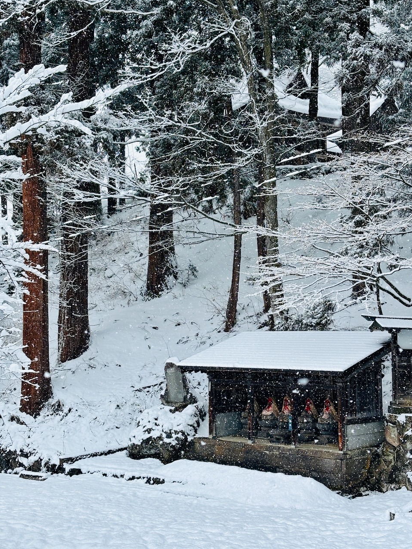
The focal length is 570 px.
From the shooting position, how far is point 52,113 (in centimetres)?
545

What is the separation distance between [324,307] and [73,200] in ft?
23.2

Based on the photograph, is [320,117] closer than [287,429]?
No

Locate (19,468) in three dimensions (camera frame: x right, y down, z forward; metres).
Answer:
(-4.55, 4.74, 14.02)

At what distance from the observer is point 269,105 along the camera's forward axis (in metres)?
16.0

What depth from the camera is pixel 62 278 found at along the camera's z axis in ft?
62.8

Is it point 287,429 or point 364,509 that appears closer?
point 364,509

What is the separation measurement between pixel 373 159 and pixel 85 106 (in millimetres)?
9057

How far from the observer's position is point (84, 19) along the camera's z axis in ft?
60.8

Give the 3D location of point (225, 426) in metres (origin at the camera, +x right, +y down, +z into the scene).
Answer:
(0.46, 3.58, 13.56)

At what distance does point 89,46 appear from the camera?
19171 mm

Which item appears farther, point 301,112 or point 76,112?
point 301,112

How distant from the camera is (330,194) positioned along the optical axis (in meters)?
13.5

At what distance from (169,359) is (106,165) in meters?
5.16

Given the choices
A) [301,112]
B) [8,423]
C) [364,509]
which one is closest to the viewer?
[364,509]

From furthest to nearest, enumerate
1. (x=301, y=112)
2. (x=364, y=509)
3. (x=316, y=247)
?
(x=301, y=112)
(x=316, y=247)
(x=364, y=509)

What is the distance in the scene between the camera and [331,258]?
11999mm

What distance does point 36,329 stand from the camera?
602 inches

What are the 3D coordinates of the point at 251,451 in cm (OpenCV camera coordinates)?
(99, 385, 1250)

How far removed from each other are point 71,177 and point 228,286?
827 cm

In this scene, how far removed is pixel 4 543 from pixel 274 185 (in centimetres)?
1131

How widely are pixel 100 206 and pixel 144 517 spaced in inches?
712

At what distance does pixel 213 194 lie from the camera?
20264 millimetres
